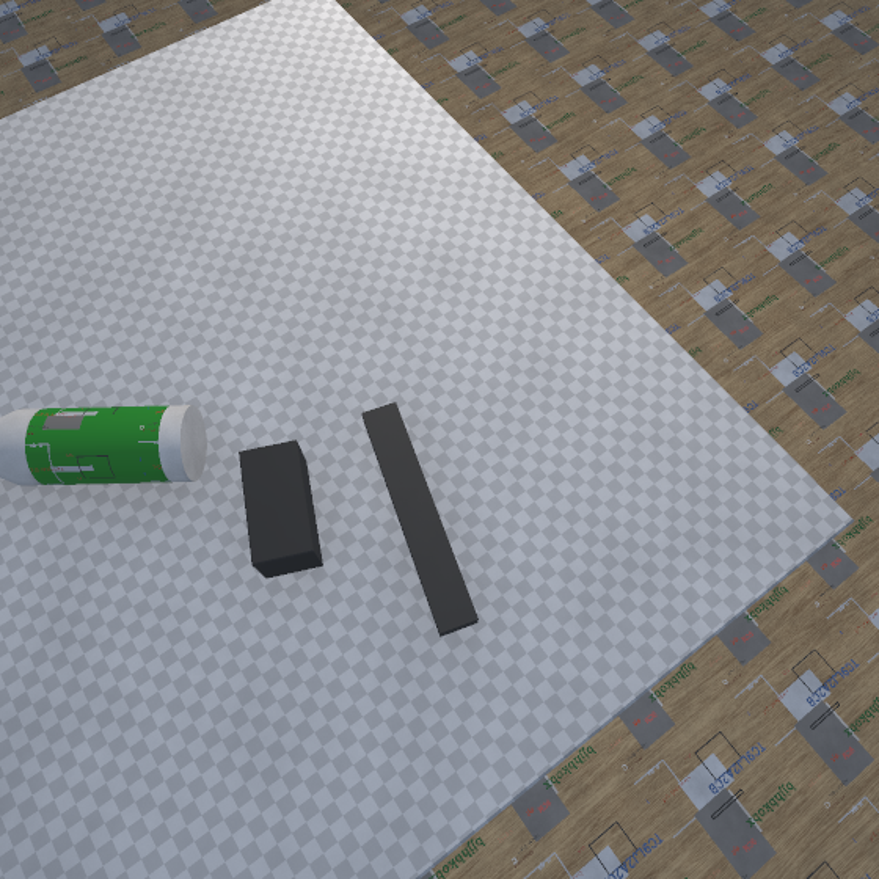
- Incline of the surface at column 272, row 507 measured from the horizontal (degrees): 0 degrees
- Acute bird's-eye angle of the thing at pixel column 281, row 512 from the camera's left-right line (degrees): 77 degrees
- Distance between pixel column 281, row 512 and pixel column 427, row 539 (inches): 4.0 inches
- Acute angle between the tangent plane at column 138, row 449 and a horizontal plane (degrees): 32 degrees
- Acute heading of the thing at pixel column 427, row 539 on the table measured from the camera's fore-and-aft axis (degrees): 19 degrees
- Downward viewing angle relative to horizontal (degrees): 66 degrees
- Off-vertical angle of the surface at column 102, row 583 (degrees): 90 degrees
